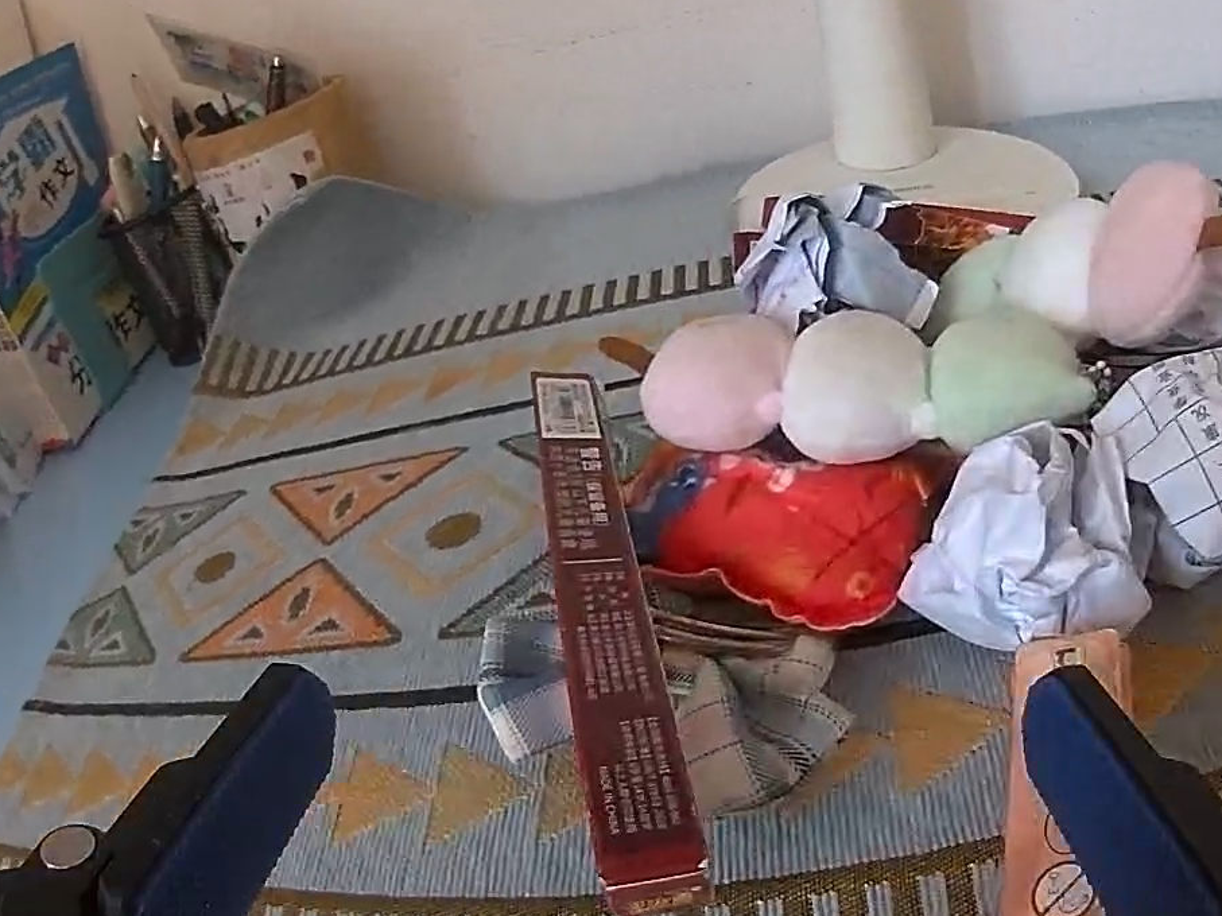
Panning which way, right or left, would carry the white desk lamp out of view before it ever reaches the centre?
left
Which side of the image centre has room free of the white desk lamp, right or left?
left
